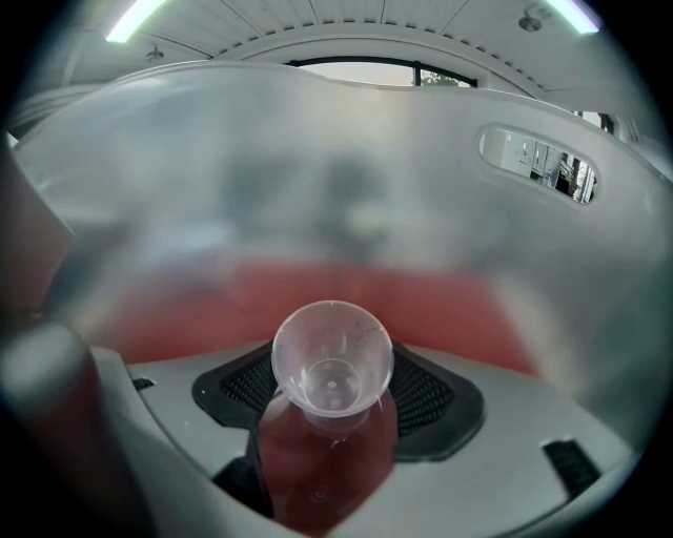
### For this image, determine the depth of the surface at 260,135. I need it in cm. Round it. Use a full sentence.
The surface at 260,135 appears at a camera distance of 23 centimetres.

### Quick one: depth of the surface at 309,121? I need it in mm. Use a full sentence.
The range from the camera to the surface at 309,121 is 230 millimetres.

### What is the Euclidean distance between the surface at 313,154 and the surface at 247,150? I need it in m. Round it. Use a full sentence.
The distance of the surface at 313,154 from the surface at 247,150 is about 0.13 metres.

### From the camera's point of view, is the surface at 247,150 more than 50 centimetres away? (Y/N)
N.

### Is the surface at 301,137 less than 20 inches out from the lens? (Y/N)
Y.

